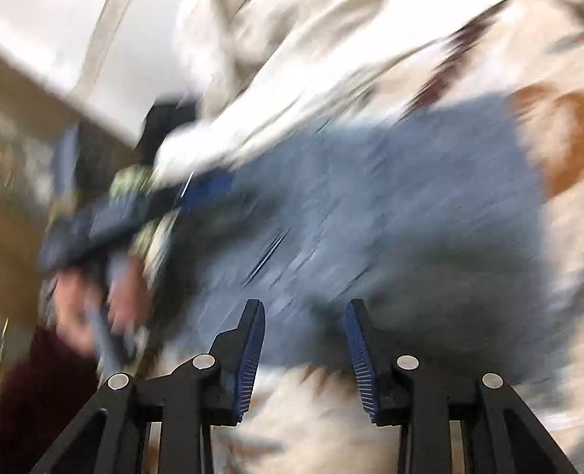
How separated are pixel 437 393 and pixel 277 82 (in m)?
0.445

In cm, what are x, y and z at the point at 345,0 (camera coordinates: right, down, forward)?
(6.6, -30.6, 27.6)

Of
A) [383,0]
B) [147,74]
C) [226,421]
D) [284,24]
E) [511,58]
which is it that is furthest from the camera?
[147,74]

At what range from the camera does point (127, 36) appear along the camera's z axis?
0.701 meters

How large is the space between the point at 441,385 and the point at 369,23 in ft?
1.267

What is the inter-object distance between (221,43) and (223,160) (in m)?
0.203

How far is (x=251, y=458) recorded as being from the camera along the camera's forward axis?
18.0 cm

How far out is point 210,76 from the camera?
0.421 meters

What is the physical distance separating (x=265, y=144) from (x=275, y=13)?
21.3 centimetres

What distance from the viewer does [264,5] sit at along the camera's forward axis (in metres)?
0.334

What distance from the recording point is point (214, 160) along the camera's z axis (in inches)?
18.85

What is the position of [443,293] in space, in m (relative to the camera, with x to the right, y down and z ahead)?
(0.085, 0.032, 0.144)

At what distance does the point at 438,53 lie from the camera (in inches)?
9.02

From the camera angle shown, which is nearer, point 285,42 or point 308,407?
point 308,407

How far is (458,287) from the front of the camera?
0.455 ft

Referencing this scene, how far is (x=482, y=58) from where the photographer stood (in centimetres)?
18.4

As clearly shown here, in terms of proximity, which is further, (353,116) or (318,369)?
(353,116)

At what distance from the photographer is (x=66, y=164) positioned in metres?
0.177

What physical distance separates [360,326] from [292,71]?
400 mm

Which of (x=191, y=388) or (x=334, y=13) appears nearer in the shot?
(x=191, y=388)

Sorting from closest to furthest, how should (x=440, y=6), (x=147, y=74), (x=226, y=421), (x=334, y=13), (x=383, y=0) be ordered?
(x=226, y=421) < (x=440, y=6) < (x=383, y=0) < (x=334, y=13) < (x=147, y=74)

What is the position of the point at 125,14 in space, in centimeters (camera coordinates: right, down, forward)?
(-55.7, -72.4, 61.4)

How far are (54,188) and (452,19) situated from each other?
0.422 m
